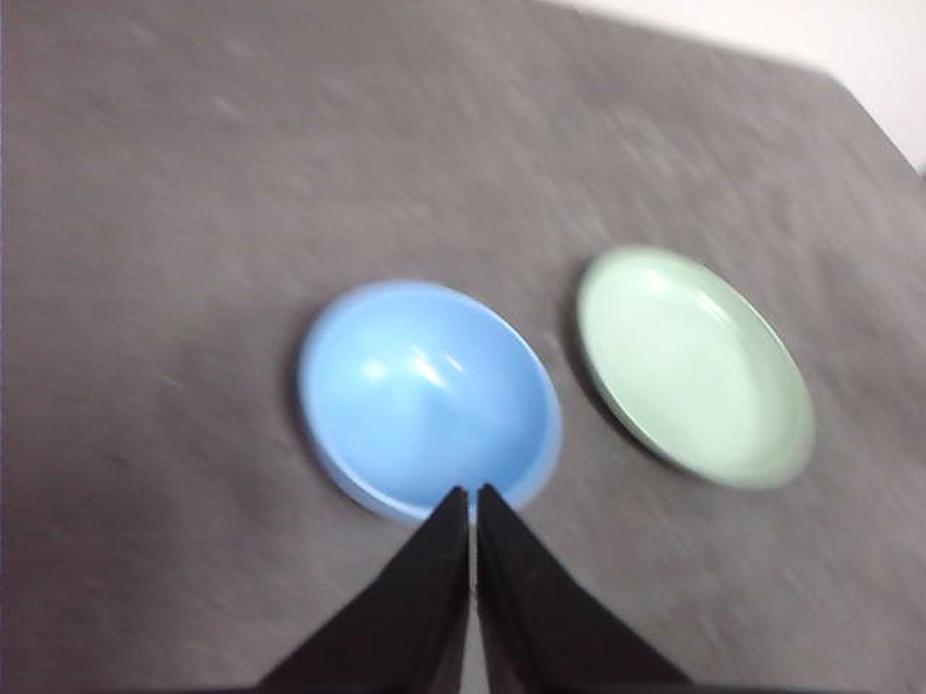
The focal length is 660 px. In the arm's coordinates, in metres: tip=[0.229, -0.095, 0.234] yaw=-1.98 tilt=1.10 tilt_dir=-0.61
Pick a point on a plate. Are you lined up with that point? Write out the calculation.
Plate: at (695, 363)
Going straight down, the gripper lands: below the picture
Offset right in the picture: about 0.264 m
Offset up in the picture: about 0.266 m
Picture right, in the arm's axes = (cos(yaw), sin(yaw)) = (cos(-1.98), sin(-1.98)) = (-0.398, -0.917)
Picture up, in the arm's axes = (-sin(yaw), cos(yaw)) = (0.917, -0.398)
Move = offset right * picture right + offset up * picture up = 0.264 * (-0.398, -0.917) + 0.266 * (0.917, -0.398) = (0.139, -0.348) m
New position = tip + move = (0.229, -0.095) + (0.139, -0.348) = (0.368, -0.443) m
Distance to move = sqrt(0.139^2 + (-0.348)^2) = 0.375 m
Lined up (within 0.02 m)? 0.375 >= 0.02, so no
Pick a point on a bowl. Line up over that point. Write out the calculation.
Bowl: at (430, 398)
Going straight down, the gripper lands: below the picture
Offset right in the picture: about 0.047 m
Offset up in the picture: about 0.168 m
Picture right, in the arm's axes = (cos(yaw), sin(yaw)) = (cos(-1.98), sin(-1.98)) = (-0.398, -0.917)
Picture up, in the arm's axes = (-sin(yaw), cos(yaw)) = (0.917, -0.398)
Move = offset right * picture right + offset up * picture up = 0.047 * (-0.398, -0.917) + 0.168 * (0.917, -0.398) = (0.135, -0.110) m
New position = tip + move = (0.229, -0.095) + (0.135, -0.110) = (0.364, -0.205) m
Distance to move = sqrt(0.135^2 + (-0.110)^2) = 0.174 m
Lined up already (within 0.02 m)? 0.174 >= 0.02, so no
